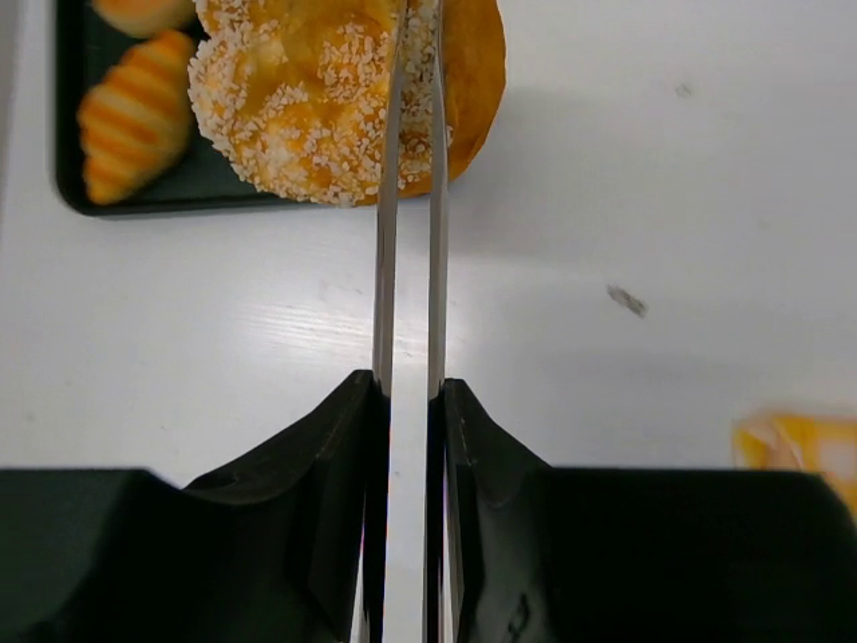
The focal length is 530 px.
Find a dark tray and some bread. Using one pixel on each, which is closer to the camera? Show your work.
Dark tray: pixel (204, 181), depth ≈ 43.8 cm
Bread: pixel (135, 119), depth ≈ 39.7 cm
Compare the depths: 39.7 < 43.8
Closer: bread
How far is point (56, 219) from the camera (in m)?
0.455
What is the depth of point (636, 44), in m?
0.404
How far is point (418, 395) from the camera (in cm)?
41.6
